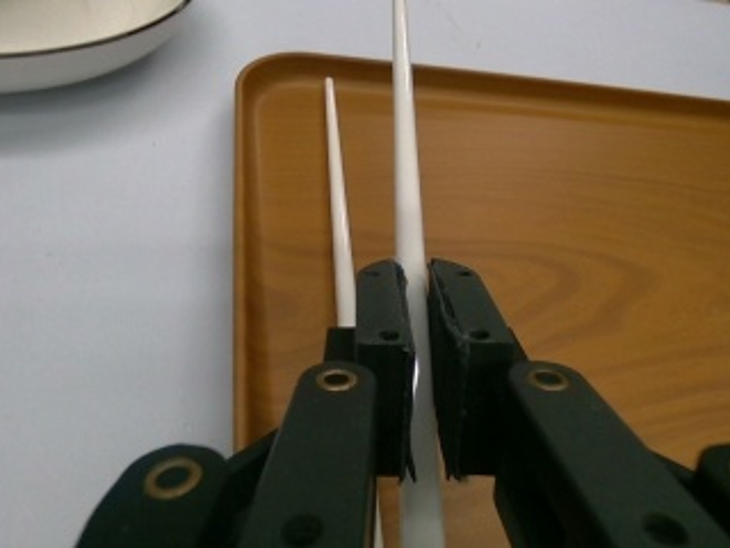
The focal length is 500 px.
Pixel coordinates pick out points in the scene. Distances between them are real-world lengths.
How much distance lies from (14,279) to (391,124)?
15.6 centimetres

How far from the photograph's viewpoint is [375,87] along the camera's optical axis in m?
0.239

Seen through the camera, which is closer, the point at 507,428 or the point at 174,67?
the point at 507,428

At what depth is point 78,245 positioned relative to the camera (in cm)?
15.2

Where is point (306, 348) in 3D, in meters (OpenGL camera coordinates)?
(-0.017, -0.021, -0.142)

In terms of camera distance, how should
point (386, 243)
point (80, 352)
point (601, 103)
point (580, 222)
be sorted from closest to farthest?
point (80, 352), point (386, 243), point (580, 222), point (601, 103)

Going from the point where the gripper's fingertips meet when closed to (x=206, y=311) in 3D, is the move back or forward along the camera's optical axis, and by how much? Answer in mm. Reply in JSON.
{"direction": "forward", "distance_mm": 32}

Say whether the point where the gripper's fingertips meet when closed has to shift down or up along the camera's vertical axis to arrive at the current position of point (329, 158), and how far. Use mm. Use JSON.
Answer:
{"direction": "up", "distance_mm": 53}

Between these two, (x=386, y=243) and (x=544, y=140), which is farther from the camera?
(x=544, y=140)

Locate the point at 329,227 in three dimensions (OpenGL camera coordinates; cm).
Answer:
(-1.3, 1.6, -17.5)

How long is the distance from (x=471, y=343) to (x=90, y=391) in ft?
0.331

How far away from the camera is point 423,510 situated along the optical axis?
0.254ft

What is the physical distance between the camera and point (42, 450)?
114 mm

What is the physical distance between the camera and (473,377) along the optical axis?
75 mm

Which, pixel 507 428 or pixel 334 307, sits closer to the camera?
pixel 507 428

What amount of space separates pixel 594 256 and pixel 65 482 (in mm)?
186

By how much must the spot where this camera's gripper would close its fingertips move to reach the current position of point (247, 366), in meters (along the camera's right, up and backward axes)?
(-0.039, -0.016, -0.013)

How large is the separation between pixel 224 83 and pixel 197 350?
0.139 meters

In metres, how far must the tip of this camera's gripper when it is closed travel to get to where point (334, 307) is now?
0.044

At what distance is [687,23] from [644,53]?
0.369 ft

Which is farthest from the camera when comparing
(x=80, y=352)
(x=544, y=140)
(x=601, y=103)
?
(x=601, y=103)

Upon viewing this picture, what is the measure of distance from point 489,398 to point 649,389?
110mm

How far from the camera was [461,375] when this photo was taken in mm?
75

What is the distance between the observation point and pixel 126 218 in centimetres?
16.3

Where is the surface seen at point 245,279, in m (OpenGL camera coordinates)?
(-0.034, -0.002, -0.143)

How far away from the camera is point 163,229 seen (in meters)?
0.162

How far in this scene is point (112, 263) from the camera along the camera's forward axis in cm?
15.0
